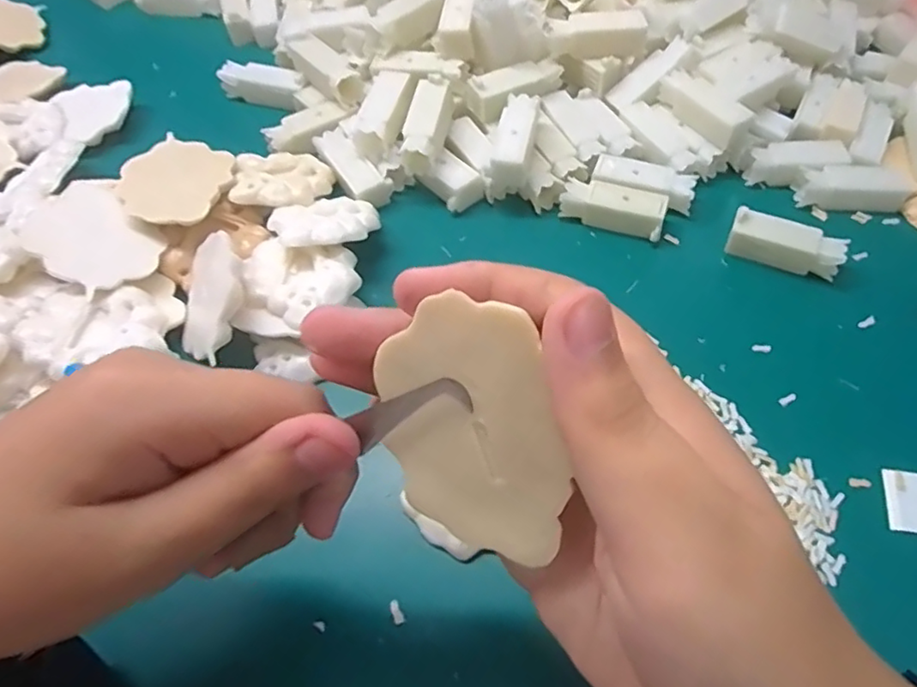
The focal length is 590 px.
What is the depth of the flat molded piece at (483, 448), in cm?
14.7
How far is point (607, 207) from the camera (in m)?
0.340
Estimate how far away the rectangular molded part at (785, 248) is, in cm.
33.3
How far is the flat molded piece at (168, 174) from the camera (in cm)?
32.2
